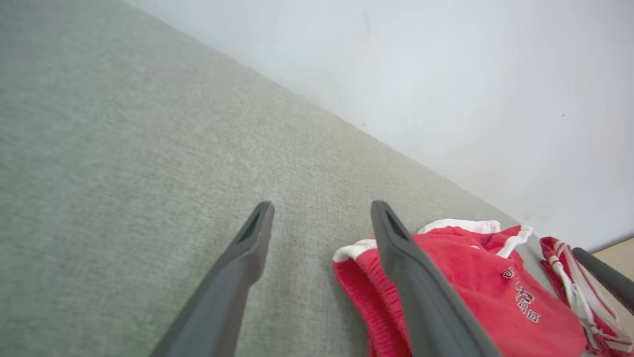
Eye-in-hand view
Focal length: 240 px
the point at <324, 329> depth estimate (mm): 127
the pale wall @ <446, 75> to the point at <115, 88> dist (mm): 568
